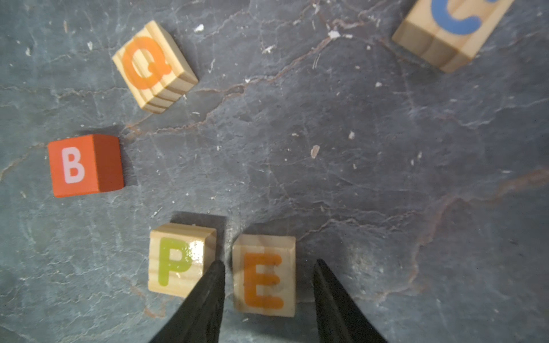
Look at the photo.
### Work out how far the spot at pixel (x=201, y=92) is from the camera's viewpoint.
10.8 centimeters

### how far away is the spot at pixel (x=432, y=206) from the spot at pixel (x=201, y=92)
13.1 centimeters

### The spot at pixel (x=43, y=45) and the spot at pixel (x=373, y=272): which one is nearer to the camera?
The spot at pixel (x=373, y=272)

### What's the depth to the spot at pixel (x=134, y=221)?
11.6 centimeters

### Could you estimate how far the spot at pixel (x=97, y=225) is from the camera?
12.0 centimeters

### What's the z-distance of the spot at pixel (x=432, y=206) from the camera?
9.2 centimeters

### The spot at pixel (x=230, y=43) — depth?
10.5 centimeters

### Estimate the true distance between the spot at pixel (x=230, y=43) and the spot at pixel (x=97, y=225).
13.1 centimeters

